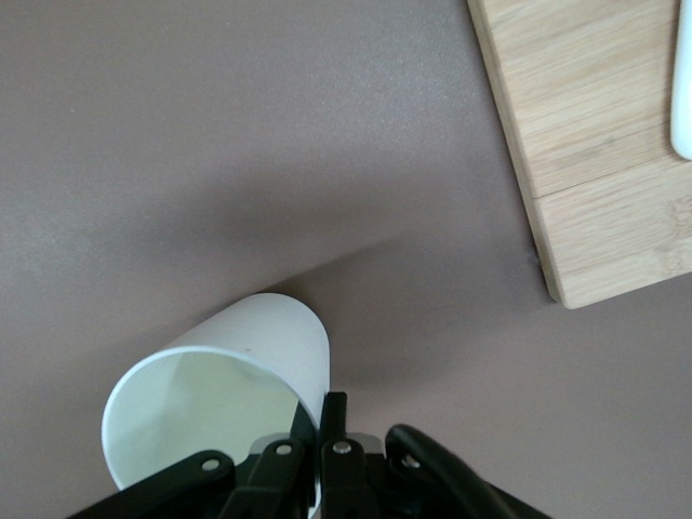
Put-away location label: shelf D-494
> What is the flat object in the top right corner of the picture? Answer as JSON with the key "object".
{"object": "wooden board"}
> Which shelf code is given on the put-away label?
The put-away label gives shelf D-494.
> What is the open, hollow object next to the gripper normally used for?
It is normally used for holding drinks.
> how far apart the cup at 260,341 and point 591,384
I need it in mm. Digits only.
178
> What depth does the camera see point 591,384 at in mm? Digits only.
216
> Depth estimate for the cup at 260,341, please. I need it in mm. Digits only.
140
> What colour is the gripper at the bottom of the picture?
Black
